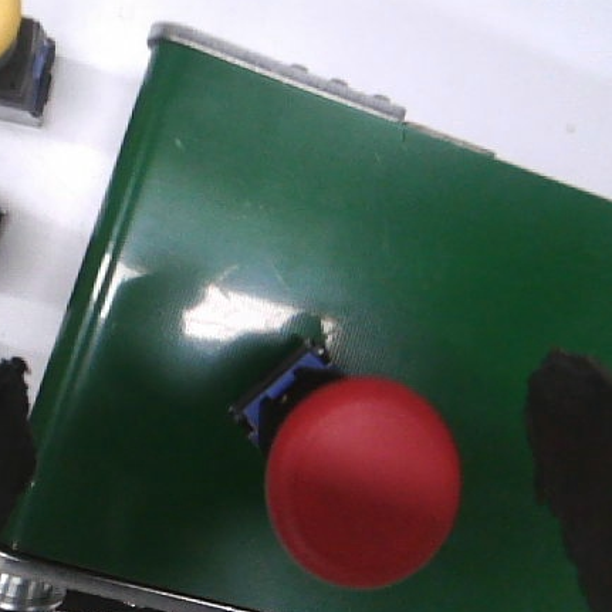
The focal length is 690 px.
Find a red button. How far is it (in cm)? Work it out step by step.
Position in the image: (364, 479)
Edge pixels: (265, 496), (449, 431)
Span in the image = √((449 − 265)² + (496 − 431)²) = 195 px
Real span ≈ 4.1 cm
Depth = focal length × real span / span in the image = 690 × 4.1 / 195 = 14.5 cm
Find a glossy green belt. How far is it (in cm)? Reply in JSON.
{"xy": [426, 293], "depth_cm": 21.4}
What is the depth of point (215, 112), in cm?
20.6
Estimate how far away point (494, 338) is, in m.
0.217
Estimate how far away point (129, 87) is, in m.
0.272
